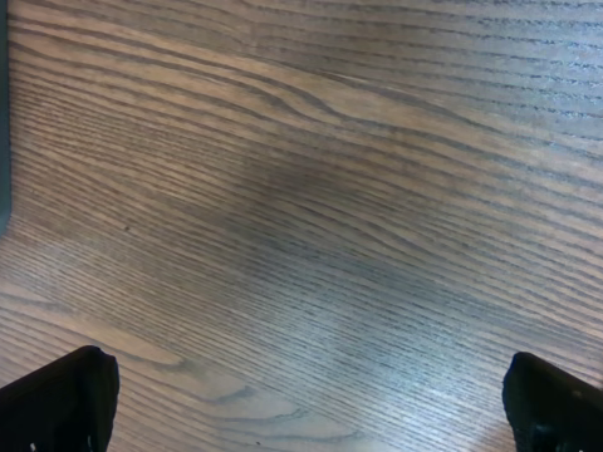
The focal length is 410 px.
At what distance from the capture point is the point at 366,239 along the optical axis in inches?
7.05

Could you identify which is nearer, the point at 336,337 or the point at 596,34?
the point at 596,34

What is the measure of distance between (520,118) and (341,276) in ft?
0.32

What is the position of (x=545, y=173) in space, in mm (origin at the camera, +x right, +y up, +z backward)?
(92, 20, -151)

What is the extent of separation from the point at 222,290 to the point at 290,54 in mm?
117

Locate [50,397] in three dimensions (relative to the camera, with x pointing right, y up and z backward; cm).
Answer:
(-4.7, -3.2, -7.6)

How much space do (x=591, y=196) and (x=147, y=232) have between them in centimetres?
19.9

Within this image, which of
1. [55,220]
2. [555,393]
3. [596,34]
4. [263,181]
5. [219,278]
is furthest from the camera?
[55,220]

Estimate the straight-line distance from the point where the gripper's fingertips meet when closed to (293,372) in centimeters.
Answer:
12.2

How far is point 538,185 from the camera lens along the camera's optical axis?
153mm

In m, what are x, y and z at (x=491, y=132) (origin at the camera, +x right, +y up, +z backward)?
(0.072, 0.035, -0.153)

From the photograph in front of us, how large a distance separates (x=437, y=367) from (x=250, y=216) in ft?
0.36

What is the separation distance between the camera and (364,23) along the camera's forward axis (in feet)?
0.51

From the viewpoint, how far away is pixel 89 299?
0.24m

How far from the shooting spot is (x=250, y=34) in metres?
0.17

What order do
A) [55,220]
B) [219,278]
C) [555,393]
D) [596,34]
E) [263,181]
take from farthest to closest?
1. [55,220]
2. [219,278]
3. [263,181]
4. [596,34]
5. [555,393]

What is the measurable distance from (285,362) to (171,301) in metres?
0.07

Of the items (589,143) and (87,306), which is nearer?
(589,143)

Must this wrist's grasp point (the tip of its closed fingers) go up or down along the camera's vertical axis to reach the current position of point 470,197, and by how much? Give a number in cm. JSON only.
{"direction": "up", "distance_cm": 4.5}

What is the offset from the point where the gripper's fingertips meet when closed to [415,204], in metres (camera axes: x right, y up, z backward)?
(0.047, 0.043, -0.073)

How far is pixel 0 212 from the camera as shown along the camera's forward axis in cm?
23.2

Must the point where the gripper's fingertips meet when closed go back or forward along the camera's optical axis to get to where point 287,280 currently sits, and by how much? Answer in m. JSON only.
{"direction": "forward", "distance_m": 0.101}

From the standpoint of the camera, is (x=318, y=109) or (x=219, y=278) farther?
(x=219, y=278)

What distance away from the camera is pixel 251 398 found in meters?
0.22

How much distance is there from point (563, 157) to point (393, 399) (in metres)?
0.13

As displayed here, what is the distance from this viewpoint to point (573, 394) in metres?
0.07

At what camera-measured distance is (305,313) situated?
0.20 metres
